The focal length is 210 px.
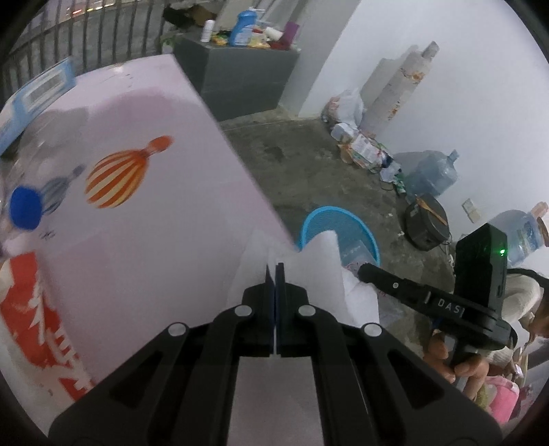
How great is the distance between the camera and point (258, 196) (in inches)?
6.67

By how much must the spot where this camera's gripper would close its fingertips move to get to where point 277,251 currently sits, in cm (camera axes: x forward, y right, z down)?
(1.4, 0.1, -1.2)

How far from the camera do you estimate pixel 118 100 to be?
0.169 meters

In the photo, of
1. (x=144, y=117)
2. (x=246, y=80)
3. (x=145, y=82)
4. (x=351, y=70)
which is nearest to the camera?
(x=144, y=117)

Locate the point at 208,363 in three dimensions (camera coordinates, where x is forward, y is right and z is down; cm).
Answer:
(4.8, -2.0, 4.2)

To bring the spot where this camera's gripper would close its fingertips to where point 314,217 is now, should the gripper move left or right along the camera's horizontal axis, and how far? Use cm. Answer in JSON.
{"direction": "right", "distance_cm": 9.9}

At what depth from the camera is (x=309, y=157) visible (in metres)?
1.015

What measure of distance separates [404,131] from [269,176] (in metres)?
1.054

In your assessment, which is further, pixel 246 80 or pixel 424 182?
pixel 424 182

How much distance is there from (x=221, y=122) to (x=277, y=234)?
0.957 m

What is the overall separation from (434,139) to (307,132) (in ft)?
2.868

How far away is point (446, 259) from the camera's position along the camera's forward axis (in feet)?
3.512

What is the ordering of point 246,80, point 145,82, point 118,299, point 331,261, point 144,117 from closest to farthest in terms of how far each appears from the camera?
point 118,299 < point 331,261 < point 144,117 < point 145,82 < point 246,80

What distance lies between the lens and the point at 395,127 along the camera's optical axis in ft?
3.940

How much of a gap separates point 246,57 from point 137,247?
89.7 cm

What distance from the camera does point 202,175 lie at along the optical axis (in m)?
0.159

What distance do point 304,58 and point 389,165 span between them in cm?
82.8

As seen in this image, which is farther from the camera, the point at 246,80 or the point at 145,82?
the point at 246,80

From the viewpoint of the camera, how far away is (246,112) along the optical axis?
3.317 ft

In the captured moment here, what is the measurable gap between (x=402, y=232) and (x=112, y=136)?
3.953ft

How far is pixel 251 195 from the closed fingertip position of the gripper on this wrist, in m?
0.068

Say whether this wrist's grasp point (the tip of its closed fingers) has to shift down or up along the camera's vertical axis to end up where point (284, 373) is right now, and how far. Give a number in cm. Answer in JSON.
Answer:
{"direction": "down", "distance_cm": 5.8}

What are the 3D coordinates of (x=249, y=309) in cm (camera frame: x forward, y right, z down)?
(7.6, -1.1, 3.5)

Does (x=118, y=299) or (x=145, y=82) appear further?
(x=145, y=82)

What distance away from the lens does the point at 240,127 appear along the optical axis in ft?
3.149

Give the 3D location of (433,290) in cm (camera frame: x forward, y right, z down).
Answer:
(12.6, 12.4, 5.7)

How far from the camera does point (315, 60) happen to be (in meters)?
0.912
